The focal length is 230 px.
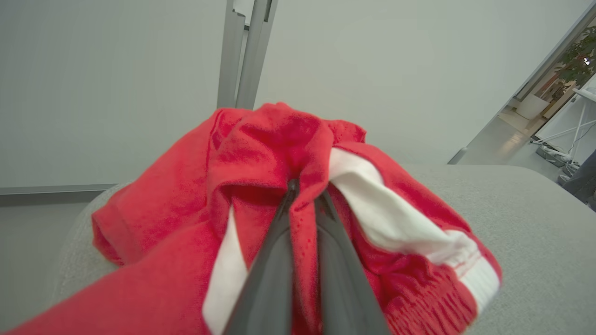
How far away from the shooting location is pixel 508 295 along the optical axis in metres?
0.220

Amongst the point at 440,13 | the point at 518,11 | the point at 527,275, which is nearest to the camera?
the point at 527,275

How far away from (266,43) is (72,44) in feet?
0.991

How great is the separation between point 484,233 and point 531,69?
0.819m

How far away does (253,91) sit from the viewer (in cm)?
48.1

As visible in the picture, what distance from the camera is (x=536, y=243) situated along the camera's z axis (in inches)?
12.00

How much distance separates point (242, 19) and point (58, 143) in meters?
0.413

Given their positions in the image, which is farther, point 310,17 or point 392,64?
point 392,64

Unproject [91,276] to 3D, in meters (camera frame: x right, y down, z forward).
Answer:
(-0.144, 0.077, 0.154)

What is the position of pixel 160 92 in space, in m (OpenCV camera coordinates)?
(-0.253, -0.139, 0.419)

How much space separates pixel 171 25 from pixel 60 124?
27.1 centimetres

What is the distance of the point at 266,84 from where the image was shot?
1.576ft

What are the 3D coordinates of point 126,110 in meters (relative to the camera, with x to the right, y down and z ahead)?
(-0.317, -0.106, 0.418)

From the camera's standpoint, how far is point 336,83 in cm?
53.2

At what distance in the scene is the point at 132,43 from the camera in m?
0.354

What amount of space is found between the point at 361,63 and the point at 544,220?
0.449 metres

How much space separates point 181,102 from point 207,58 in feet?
0.335

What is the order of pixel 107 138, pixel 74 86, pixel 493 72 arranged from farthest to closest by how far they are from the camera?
pixel 493 72 > pixel 107 138 > pixel 74 86

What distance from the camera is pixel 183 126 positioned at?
0.479 metres

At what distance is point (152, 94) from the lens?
41.6 cm

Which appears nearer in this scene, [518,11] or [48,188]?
[48,188]

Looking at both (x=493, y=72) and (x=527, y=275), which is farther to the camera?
(x=493, y=72)

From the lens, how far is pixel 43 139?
39.6cm
